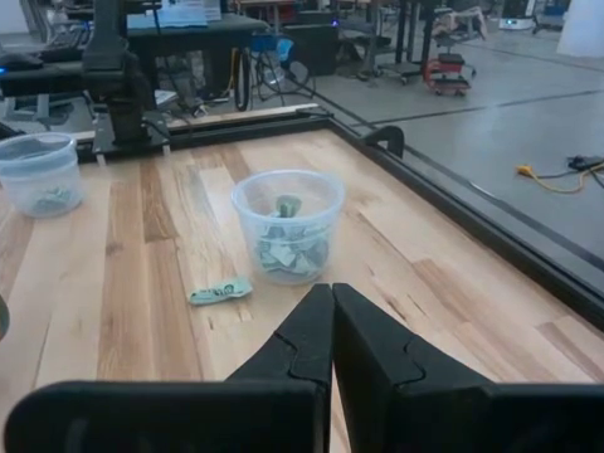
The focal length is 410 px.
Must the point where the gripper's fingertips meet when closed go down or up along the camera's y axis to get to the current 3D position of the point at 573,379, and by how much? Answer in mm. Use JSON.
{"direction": "down", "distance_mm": 96}

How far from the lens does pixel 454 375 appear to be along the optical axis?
6.0cm

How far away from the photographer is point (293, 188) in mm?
426

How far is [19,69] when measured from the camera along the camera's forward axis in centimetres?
100.6

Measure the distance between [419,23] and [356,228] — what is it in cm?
481.2

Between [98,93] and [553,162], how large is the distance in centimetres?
294.9

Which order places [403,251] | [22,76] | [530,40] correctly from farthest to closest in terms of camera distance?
[530,40], [22,76], [403,251]

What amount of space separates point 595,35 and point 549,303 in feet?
18.341

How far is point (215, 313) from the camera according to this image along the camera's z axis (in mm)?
371

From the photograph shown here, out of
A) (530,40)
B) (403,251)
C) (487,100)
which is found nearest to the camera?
(403,251)

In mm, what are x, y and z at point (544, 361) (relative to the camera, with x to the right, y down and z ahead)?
(191, 107, 324)

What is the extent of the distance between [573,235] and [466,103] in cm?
207.7

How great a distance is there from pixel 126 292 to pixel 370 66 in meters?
4.561

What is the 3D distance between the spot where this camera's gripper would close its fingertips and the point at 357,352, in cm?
3.3

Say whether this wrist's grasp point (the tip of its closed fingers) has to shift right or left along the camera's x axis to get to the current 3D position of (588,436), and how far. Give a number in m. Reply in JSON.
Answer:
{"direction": "right", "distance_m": 0.018}

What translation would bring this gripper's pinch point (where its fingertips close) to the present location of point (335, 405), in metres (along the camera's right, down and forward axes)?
(0.016, 0.110, 0.183)

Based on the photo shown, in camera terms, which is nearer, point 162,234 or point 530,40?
point 162,234

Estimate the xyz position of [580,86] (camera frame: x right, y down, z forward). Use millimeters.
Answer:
(2765, -1394, 4091)

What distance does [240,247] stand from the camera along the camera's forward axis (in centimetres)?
46.0

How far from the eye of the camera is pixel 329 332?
0.076 meters

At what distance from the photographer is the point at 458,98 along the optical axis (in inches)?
154.46

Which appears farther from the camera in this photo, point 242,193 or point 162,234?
point 162,234

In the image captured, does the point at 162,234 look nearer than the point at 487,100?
Yes

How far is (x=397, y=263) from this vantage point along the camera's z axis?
1.419ft

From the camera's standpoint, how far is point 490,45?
5.214 metres

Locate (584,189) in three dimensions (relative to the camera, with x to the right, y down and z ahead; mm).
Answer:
(1691, -222, 2468)

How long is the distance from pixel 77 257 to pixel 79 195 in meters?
0.140
